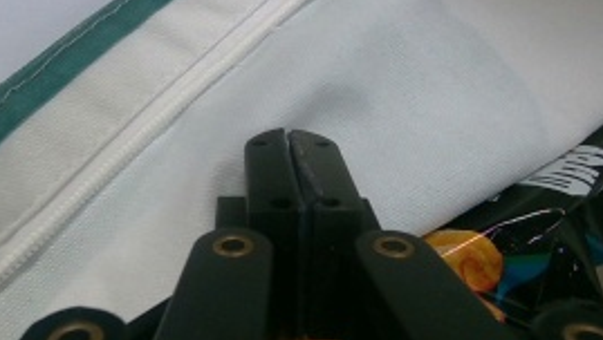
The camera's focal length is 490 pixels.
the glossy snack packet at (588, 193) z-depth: 137mm
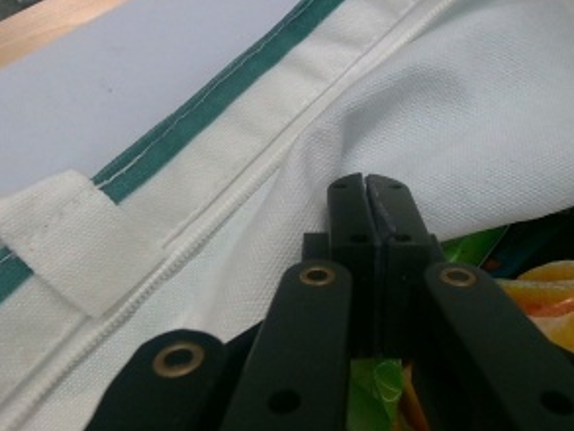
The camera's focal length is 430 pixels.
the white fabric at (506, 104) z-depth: 123mm
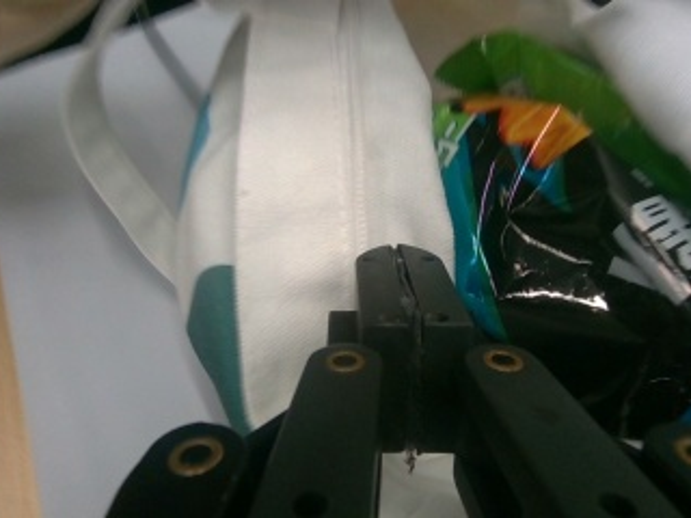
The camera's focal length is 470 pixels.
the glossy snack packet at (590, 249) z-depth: 115mm
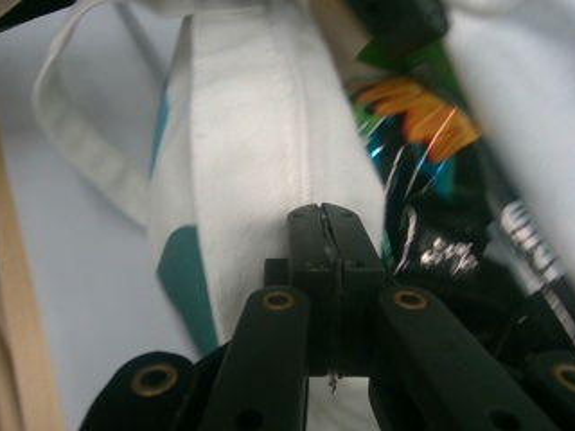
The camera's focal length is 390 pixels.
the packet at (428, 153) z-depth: 130mm
